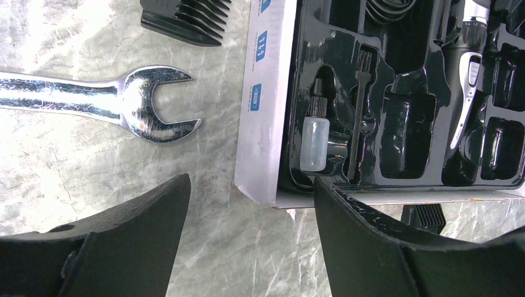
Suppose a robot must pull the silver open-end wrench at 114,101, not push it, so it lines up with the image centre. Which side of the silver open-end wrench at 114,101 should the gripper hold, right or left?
right

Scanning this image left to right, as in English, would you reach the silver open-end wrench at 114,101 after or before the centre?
before

